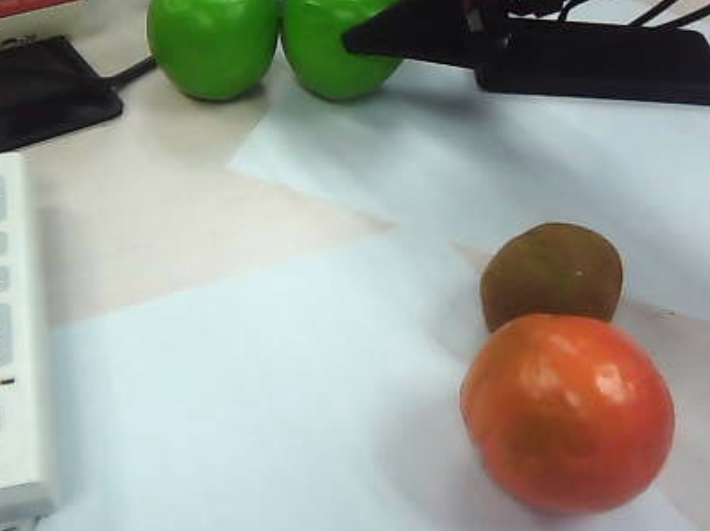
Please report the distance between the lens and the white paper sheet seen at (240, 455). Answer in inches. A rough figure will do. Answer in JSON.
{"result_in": 13}
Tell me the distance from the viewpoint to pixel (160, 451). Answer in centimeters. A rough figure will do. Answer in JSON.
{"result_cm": 34}
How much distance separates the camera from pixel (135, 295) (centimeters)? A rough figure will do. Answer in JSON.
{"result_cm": 39}
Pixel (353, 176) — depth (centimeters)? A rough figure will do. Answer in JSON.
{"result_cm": 48}
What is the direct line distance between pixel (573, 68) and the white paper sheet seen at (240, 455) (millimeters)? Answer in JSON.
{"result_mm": 361}
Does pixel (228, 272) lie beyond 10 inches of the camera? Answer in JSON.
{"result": true}
